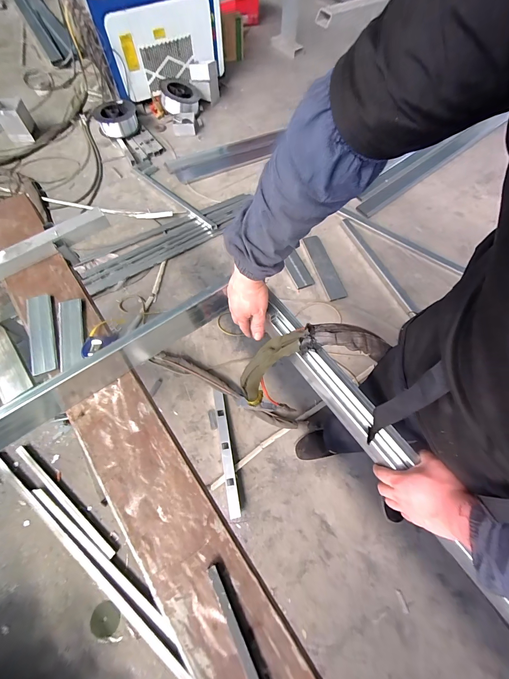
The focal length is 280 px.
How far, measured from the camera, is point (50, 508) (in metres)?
1.06

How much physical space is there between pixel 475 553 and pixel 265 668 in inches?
13.88

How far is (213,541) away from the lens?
0.49 metres

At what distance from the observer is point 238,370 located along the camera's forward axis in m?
1.32

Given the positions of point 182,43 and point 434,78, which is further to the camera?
point 182,43

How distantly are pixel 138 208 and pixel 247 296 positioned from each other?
154.1 cm

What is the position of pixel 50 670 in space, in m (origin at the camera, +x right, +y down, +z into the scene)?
(-0.659, 1.070, 0.906)

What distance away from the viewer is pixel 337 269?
1522mm

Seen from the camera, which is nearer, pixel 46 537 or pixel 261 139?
pixel 46 537

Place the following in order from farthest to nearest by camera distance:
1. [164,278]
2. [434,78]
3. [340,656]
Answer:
1. [164,278]
2. [340,656]
3. [434,78]

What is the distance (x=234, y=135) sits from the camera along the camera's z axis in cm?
200.5

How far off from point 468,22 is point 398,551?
1.37m

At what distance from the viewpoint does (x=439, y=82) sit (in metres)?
0.20

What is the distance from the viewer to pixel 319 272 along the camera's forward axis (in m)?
1.50

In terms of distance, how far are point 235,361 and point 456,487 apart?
1.00m

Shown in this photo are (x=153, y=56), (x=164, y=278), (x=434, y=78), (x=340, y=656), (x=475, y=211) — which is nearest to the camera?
(x=434, y=78)

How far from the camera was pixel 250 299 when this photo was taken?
20.21 inches

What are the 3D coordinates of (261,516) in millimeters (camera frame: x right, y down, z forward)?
(27, 676, 1075)

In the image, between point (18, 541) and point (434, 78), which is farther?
point (18, 541)

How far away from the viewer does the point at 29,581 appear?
3.064ft

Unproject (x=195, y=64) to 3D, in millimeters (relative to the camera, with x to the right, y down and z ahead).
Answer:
(-434, -2008, 2046)

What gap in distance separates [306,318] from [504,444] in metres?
1.23

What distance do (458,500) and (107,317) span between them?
57.54 inches
